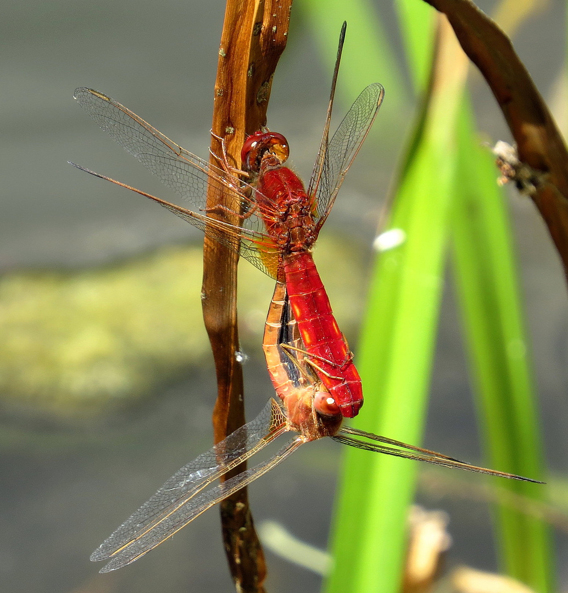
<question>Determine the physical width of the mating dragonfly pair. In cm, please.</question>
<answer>6.1 cm</answer>
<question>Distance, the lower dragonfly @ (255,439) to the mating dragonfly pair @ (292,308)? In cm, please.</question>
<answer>1.8 cm</answer>
